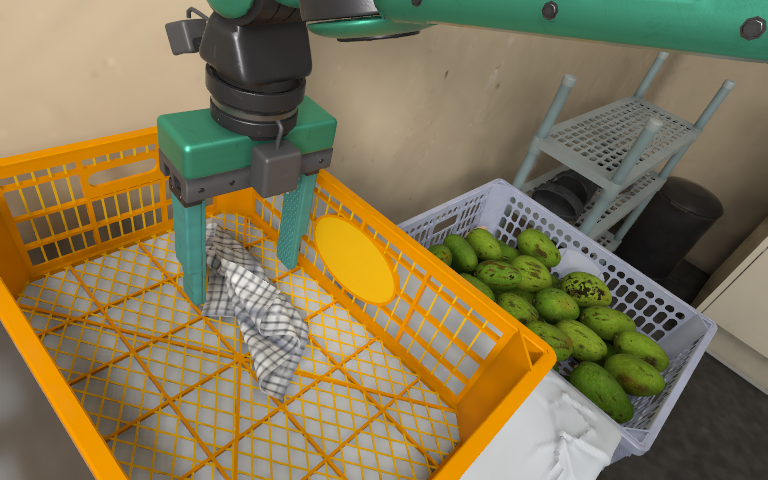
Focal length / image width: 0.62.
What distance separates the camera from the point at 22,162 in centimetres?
40.3

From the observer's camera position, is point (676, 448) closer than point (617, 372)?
No

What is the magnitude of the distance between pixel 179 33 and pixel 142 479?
13.23 inches

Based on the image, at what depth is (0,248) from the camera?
41.6 centimetres

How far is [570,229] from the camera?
2.987 feet

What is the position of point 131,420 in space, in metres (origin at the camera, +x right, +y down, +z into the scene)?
(-0.203, 0.145, 0.390)

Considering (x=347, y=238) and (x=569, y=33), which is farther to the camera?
(x=347, y=238)

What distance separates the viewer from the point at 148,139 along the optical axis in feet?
1.561

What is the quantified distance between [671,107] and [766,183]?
1.510ft

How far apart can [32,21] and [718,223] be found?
2365 millimetres

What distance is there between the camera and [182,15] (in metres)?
0.485

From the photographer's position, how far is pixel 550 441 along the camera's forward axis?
46.4 centimetres

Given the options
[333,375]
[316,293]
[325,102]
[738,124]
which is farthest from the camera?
[738,124]

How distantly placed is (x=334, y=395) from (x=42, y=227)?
362 mm

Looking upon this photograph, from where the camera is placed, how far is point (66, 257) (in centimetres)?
48.0

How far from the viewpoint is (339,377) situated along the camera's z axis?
46.3 cm

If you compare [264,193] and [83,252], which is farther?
[83,252]

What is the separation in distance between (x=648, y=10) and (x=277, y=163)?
0.847 feet

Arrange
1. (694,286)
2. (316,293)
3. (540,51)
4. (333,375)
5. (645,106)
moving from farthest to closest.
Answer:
(694,286) → (645,106) → (540,51) → (316,293) → (333,375)

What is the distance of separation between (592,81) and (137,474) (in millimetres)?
1490

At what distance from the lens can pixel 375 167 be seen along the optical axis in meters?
0.898

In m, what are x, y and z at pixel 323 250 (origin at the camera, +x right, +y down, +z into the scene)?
(-0.066, 0.011, 0.525)

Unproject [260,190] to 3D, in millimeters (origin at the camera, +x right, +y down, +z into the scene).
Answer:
(-92, -37, 363)
